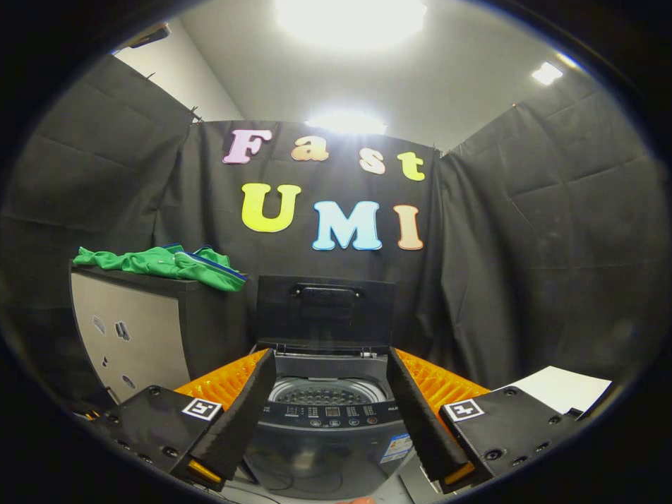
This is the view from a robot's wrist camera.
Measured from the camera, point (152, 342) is 21cm away.
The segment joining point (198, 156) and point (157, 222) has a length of 51cm.
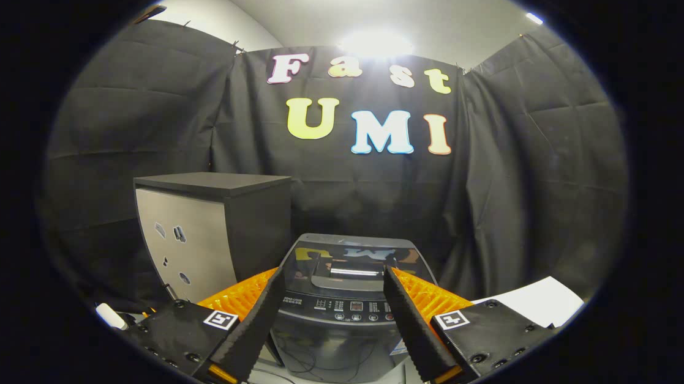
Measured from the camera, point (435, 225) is 114cm away.
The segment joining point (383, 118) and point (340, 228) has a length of 78cm.
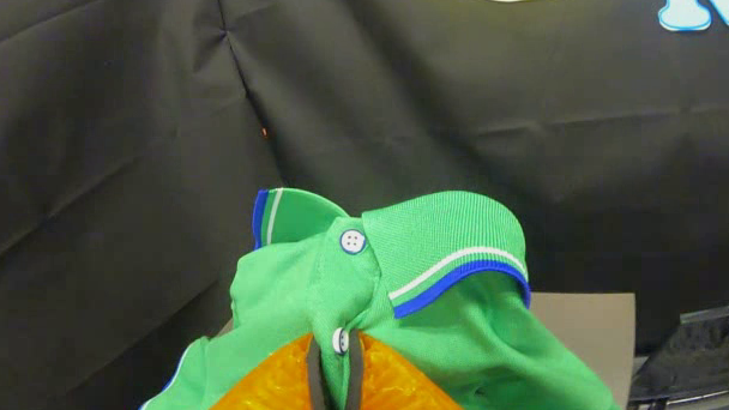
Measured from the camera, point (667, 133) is 60cm away.
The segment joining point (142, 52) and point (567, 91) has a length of 83cm.
